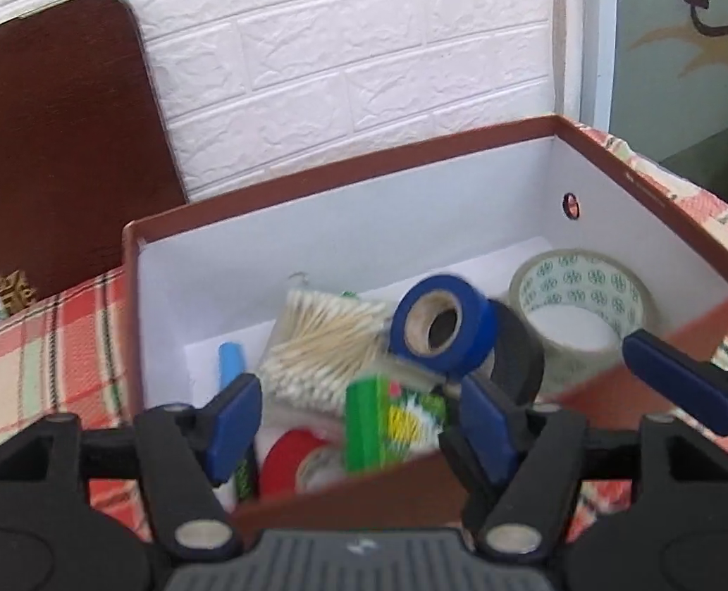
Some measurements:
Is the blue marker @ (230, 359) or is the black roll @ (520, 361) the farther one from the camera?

The blue marker.

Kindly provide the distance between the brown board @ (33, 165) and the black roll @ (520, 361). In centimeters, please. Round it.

39 centimeters.

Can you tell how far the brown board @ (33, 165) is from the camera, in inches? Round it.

14 inches.

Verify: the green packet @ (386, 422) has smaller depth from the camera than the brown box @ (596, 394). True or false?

False.

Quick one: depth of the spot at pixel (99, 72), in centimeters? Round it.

35 centimeters.

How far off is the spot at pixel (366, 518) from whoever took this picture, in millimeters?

191 millimeters.

